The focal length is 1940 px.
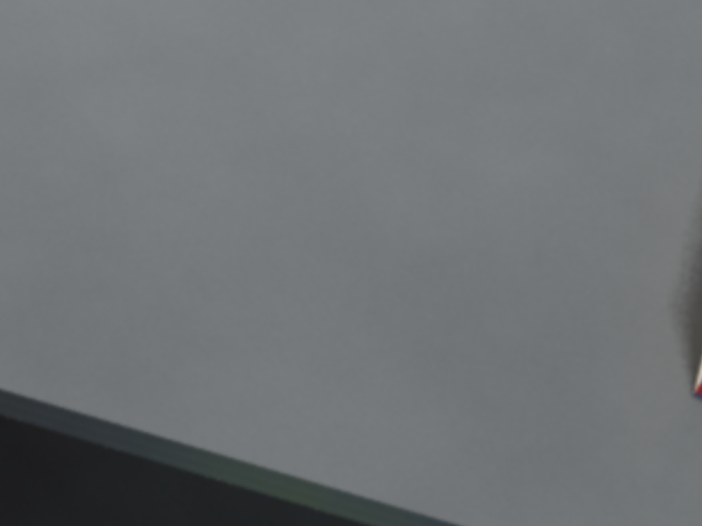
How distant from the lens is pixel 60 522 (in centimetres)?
46.5

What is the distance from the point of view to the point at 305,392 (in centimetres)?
29.0

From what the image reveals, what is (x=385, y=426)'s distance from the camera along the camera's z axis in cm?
28.9

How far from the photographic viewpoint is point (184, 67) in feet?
1.069

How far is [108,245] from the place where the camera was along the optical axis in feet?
0.987

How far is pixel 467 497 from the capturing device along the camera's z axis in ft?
0.930
